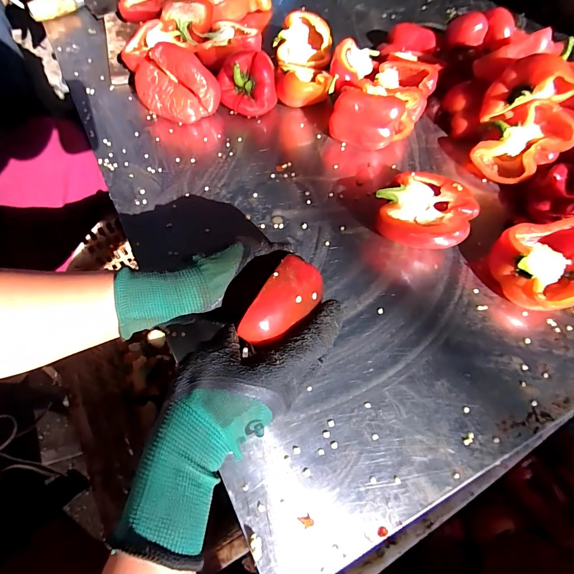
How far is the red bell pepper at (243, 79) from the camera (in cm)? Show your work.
Opposite edges: (248, 49), (248, 118)
Real span ≈ 10.2 cm
Apparent span = 118 - 49 = 69 px
Focal length ≈ 350 px
Distance = focal length × real span / apparent span = 350 × 10.2 / 69 = 51.7 cm
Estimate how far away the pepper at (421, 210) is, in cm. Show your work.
Opposite edges: (378, 210), (479, 210)
Real span ≈ 12.0 cm
Apparent span = 479 - 378 = 101 px
Distance = focal length × real span / apparent span = 350 × 12.0 / 101 = 41.6 cm
